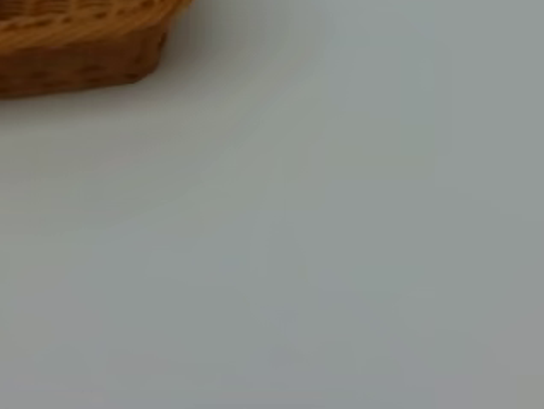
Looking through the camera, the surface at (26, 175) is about 51.0 cm away.
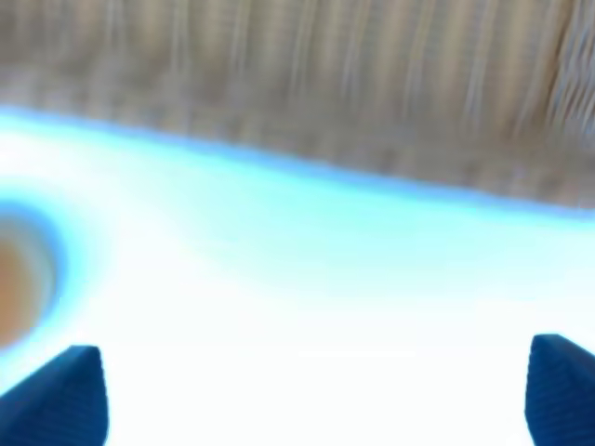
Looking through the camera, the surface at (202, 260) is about 25.5 cm away.
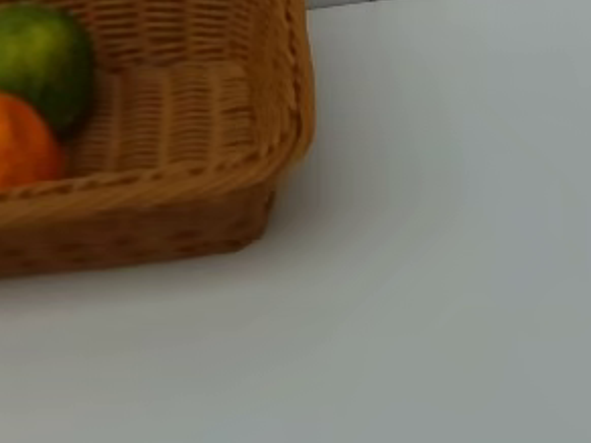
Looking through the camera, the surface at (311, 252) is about 54.8 cm away.
